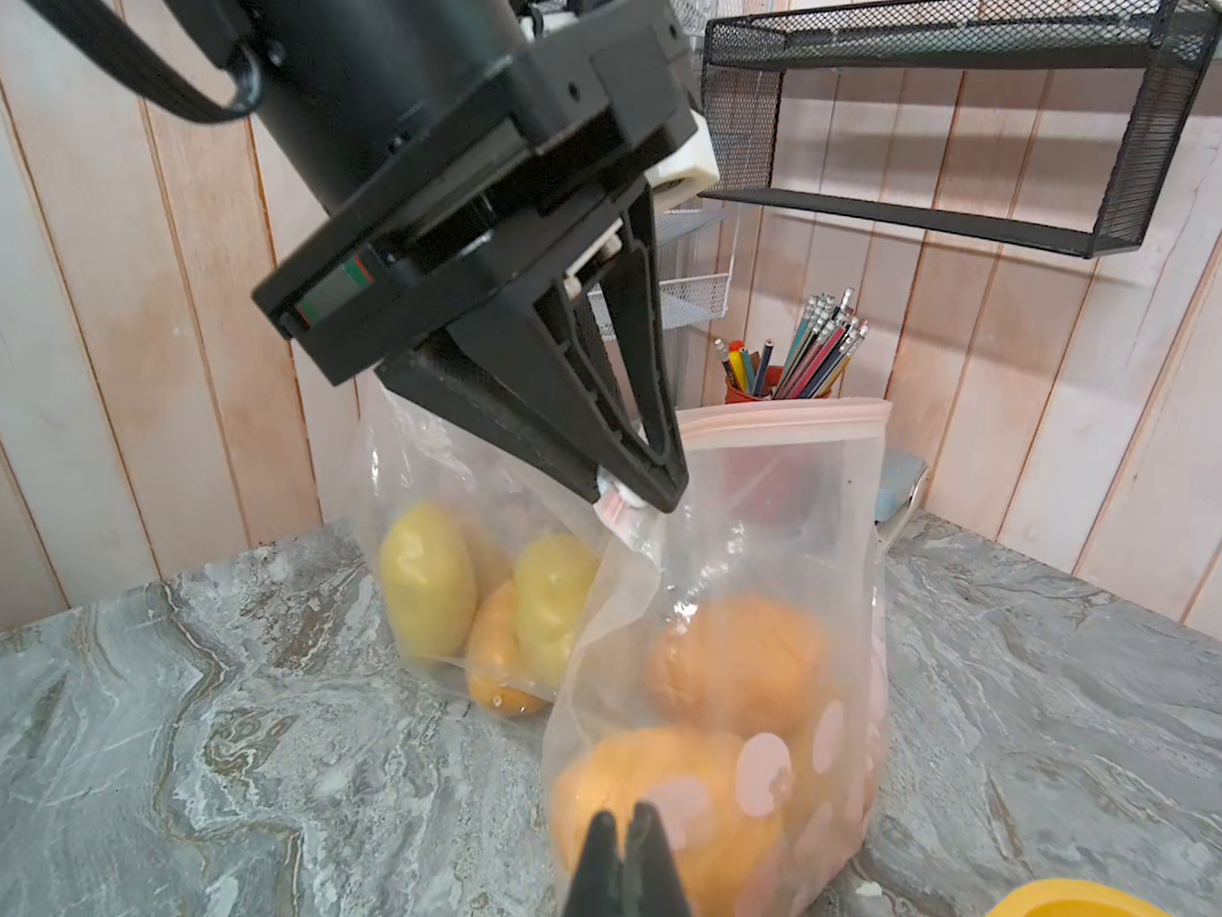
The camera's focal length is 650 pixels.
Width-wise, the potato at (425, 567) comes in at 5.7 centimeters.
